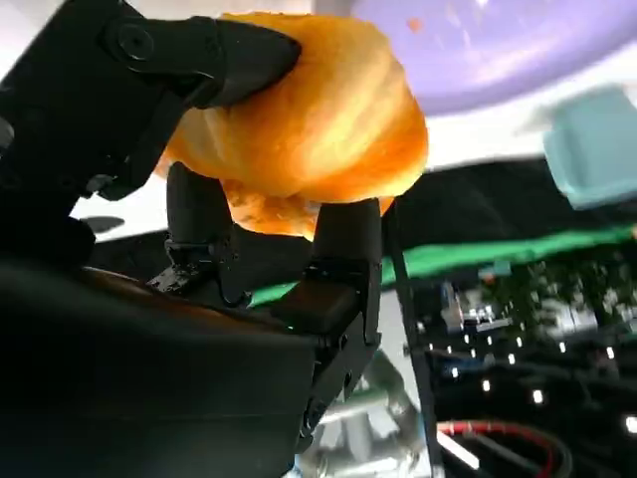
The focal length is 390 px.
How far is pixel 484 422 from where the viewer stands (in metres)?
4.738

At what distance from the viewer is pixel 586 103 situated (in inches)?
14.58

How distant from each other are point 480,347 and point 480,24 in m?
5.331

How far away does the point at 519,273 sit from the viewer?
388.2cm

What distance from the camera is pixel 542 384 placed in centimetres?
451.8

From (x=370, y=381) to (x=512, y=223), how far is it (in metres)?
0.816

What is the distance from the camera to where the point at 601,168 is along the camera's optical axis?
0.365 metres

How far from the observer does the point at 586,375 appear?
428.8 centimetres

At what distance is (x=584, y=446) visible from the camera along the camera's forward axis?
404.8cm

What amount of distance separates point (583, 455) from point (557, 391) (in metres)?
0.662

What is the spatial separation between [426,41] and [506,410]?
212.22 inches

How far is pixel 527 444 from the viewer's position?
440.4cm

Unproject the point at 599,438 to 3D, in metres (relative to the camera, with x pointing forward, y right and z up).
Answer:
(4.004, 2.907, -2.034)

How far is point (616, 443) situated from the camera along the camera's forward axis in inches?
153.17

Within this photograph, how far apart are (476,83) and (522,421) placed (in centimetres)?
530.3

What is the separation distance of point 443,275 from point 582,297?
10.354 feet

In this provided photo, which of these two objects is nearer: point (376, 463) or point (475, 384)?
point (376, 463)

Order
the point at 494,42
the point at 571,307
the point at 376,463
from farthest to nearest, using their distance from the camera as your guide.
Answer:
the point at 571,307 → the point at 376,463 → the point at 494,42

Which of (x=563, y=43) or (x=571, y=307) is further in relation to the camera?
(x=571, y=307)

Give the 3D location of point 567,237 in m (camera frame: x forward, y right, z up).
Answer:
(0.868, 0.558, 0.012)

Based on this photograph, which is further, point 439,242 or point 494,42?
point 439,242

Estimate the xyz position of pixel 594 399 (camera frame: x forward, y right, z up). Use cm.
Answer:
(418.6, 298.8, -170.6)

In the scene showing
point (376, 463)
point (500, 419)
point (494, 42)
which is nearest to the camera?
point (494, 42)
